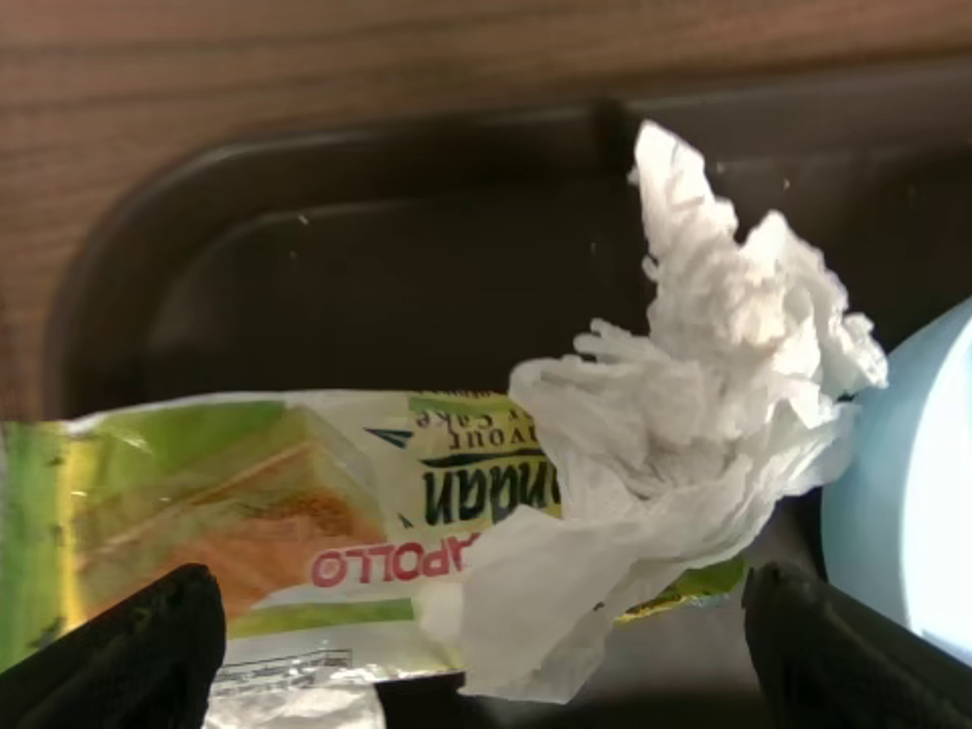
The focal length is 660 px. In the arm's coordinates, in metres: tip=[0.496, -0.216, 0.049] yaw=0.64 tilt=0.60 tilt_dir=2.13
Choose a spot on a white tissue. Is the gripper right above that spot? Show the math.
White tissue: pixel (693, 426)
Where the gripper would land: (469, 578)
Error right in the image ≈ 0.038 m
Error up in the image ≈ 0.026 m
Image right, in the arm's axes = (cos(yaw), sin(yaw)) = (cos(0.64), sin(0.64)) = (0.802, 0.597)
Image up, in the arm's axes = (-sin(yaw), cos(yaw)) = (-0.597, 0.802)
Move = error right × image right + error up × image up = 0.038 × (0.802, 0.597) + 0.026 × (-0.597, 0.802) = (0.015, 0.044) m
New position = tip + move = (0.496, -0.216) + (0.015, 0.044) = (0.511, -0.172) m
Length of the move = √(0.015² + 0.044²) = 0.046 m
Lined up (within 0.02 m)? 0.046 ≥ 0.02, so no
